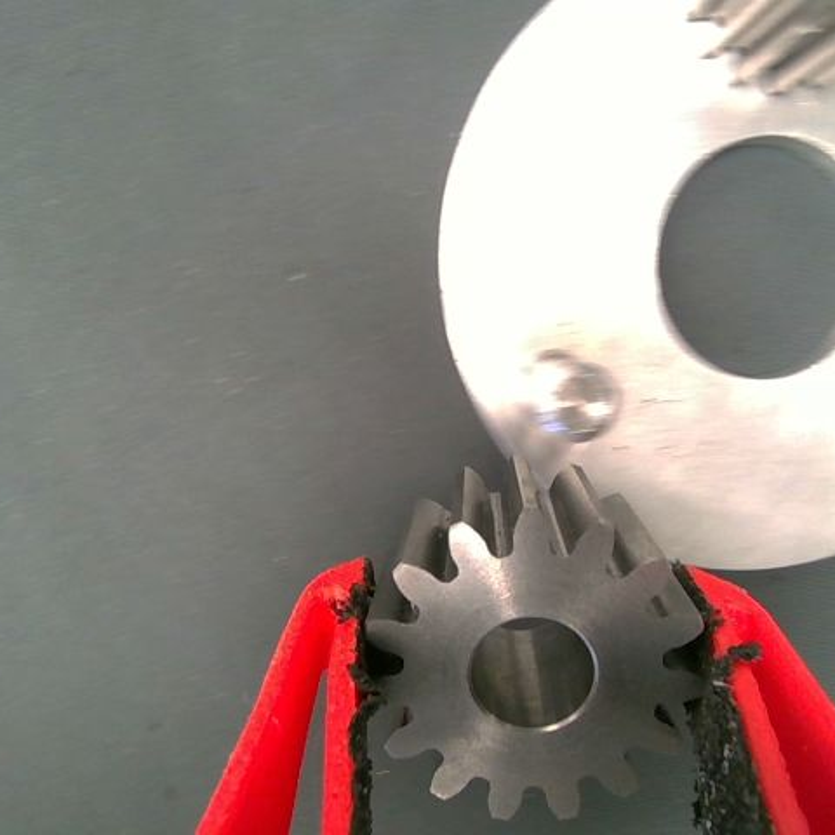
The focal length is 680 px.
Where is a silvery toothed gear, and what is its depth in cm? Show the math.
Location: (493, 647)
Endpoints: (371, 641), (691, 641)
Apparent size = 691 - 371 = 320 px
Physical size ≈ 3.9 cm
Depth = focal length × physical size / apparent size = 680 × 3.9 / 320 = 8.3 cm
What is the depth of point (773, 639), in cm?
7.6
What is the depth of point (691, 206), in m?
0.144
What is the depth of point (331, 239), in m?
0.143
